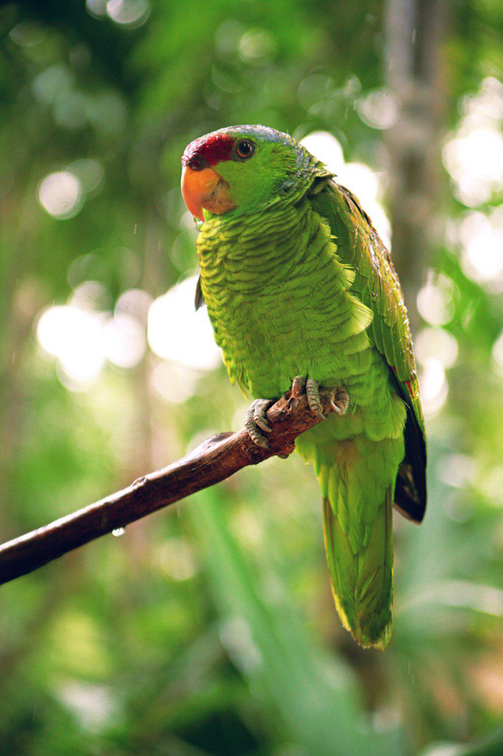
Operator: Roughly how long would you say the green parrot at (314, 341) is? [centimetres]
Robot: 30.0
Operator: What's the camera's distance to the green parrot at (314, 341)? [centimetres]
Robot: 45.0
